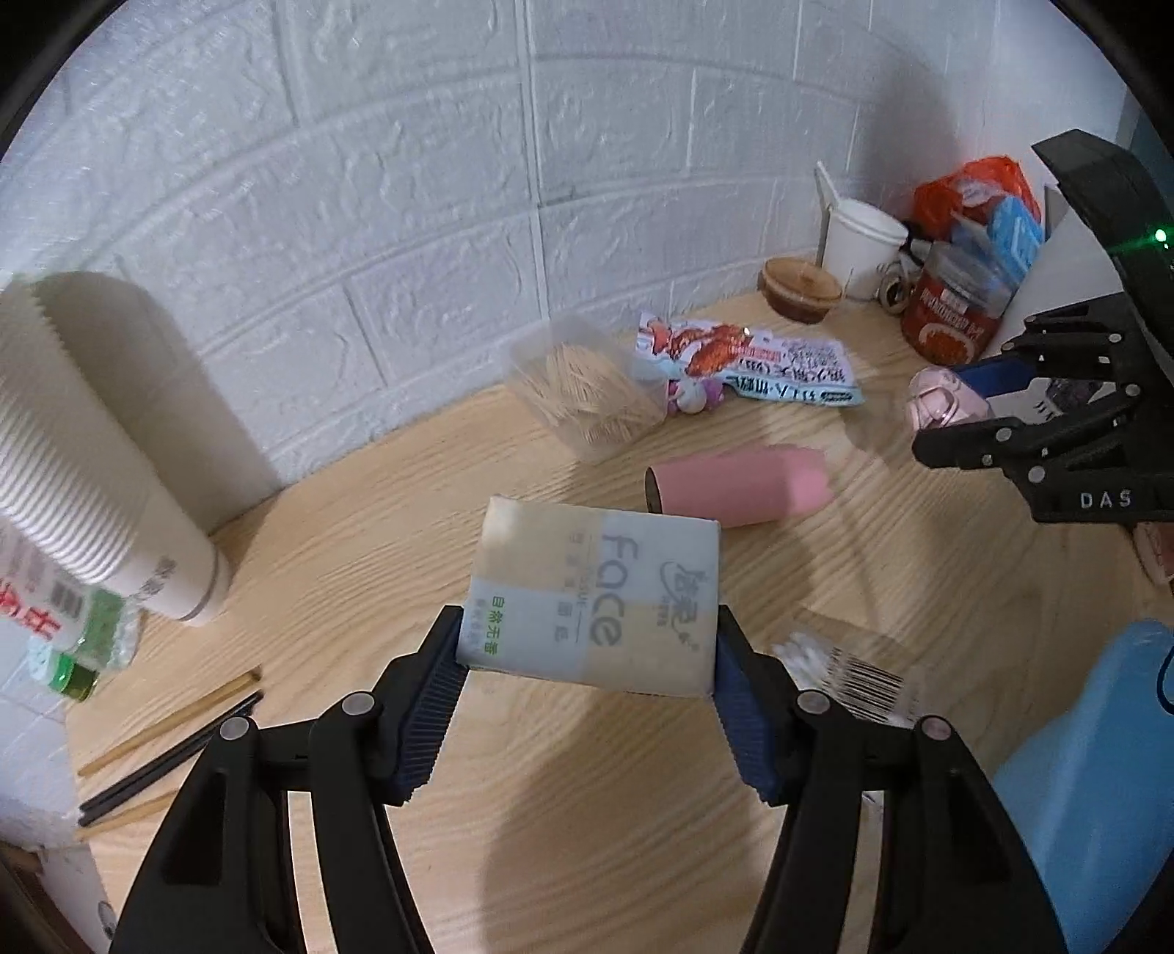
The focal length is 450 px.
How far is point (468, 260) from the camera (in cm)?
20.8
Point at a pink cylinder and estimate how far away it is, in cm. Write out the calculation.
Pixel: (738, 489)
Endpoints: (733, 449), (743, 525)
Span in the image = √((743 - 733)² + (525 - 449)²) = 77 px
Actual span ≈ 3.7 cm
Distance = focal length · actual span / span in the image = 450 · 3.7 / 77 = 21.6 cm
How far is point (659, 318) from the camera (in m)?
0.303
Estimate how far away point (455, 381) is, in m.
0.261
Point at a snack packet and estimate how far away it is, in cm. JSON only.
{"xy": [749, 360], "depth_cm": 27.6}
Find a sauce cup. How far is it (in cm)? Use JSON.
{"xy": [800, 290], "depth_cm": 29.9}
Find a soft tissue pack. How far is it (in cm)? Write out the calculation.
Pixel: (595, 588)
Endpoints: (470, 583), (717, 611)
Span in the image = √((717 - 470)² + (611 - 583)²) = 249 px
Actual span ≈ 5.9 cm
Distance = focal length · actual span / span in the image = 450 · 5.9 / 249 = 10.7 cm
